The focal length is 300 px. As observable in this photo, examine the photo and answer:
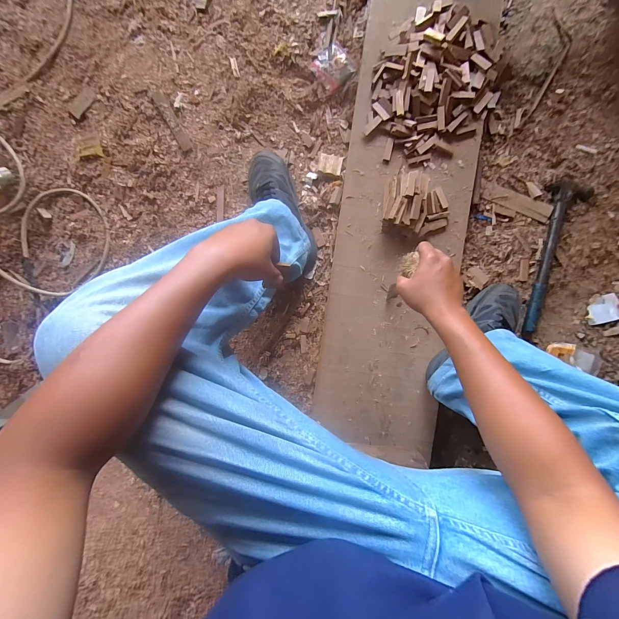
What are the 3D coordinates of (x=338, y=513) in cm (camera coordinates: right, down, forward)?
(3.0, 20.6, 29.9)

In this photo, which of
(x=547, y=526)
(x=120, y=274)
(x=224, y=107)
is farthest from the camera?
(x=224, y=107)

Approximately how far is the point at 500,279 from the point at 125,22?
1.174 metres

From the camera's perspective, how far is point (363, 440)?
662 mm

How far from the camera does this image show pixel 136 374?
25.7 centimetres

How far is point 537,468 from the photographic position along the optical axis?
0.299 meters

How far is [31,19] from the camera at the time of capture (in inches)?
31.55

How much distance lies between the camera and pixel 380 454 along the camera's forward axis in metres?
0.602

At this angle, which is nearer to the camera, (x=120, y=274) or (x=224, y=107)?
(x=120, y=274)

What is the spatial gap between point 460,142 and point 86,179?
941 millimetres

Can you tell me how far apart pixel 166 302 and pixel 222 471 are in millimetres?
179

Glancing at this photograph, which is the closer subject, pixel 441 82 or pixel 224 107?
pixel 441 82

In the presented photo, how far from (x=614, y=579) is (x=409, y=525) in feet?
0.492

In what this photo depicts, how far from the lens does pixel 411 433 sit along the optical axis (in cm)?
66.3

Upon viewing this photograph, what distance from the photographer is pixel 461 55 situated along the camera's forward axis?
643mm

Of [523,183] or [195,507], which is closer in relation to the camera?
[195,507]

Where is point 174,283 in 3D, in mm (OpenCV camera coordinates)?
(-130, -25, 286)

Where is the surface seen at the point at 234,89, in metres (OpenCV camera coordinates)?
(-0.195, -0.569, 0.766)

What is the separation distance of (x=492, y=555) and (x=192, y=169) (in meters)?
0.914

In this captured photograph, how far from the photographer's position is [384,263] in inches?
26.14

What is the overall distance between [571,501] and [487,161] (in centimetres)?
69.8

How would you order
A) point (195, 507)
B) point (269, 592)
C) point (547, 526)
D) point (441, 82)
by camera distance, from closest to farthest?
point (269, 592) < point (547, 526) < point (195, 507) < point (441, 82)

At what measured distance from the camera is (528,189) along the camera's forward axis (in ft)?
2.227
